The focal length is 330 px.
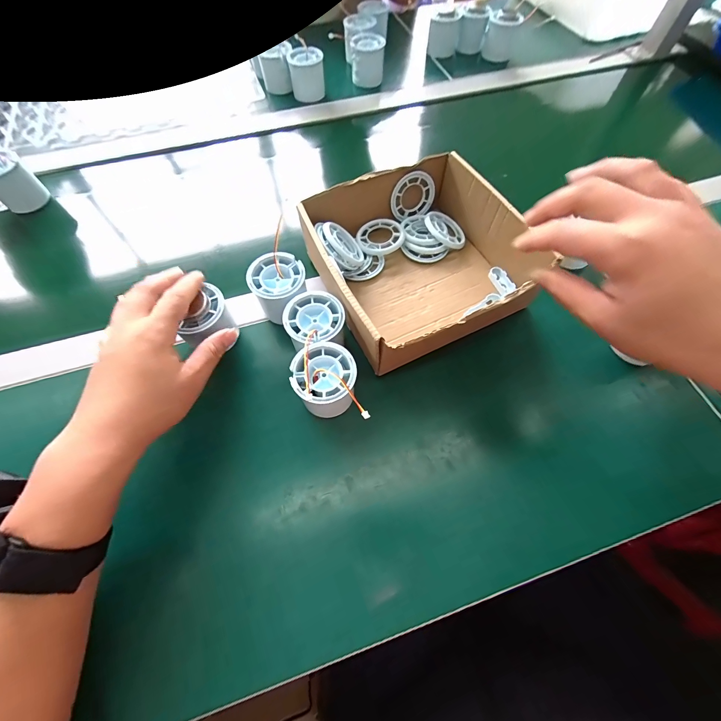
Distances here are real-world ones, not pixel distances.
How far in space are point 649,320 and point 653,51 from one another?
2.471 feet

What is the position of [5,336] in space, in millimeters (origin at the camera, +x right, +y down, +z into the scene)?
(-1630, -111, 1513)

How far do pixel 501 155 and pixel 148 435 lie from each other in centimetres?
102.3

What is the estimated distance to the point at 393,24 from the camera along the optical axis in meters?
0.65

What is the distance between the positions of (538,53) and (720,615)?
1.17 m

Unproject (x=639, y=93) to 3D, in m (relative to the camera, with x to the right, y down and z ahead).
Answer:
(0.544, -0.522, 0.643)

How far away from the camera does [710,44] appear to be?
0.57 metres

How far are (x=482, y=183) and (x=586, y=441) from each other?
0.944ft

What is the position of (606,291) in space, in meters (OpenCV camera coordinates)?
(0.145, -0.041, 0.195)

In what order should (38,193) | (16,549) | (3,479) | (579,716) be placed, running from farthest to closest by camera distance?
(38,193), (579,716), (3,479), (16,549)

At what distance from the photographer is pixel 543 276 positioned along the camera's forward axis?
0.761 feet

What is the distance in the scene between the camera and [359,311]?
0.28m

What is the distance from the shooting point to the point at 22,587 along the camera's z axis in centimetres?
18.5

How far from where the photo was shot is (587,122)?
721 millimetres

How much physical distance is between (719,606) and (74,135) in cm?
142.9

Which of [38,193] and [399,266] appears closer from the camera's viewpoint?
[399,266]

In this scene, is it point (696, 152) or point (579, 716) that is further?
point (696, 152)

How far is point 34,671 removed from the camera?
0.20 meters

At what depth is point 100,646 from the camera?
231mm

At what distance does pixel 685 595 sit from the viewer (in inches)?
27.60

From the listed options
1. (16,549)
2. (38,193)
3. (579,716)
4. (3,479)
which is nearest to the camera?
(16,549)

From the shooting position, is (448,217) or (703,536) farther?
(703,536)

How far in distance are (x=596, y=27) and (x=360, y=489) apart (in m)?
0.97
